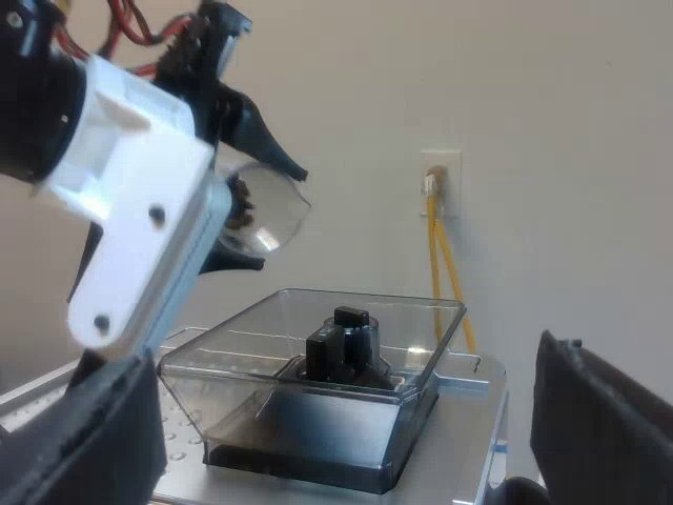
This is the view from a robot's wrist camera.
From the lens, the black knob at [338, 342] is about 0.372 metres away.
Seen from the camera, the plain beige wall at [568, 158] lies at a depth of 1.019 metres.
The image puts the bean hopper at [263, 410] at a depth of 0.309 metres.
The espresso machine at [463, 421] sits 0.373 metres from the camera.
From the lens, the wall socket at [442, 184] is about 1.092 metres away.
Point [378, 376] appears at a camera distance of 0.376 metres.
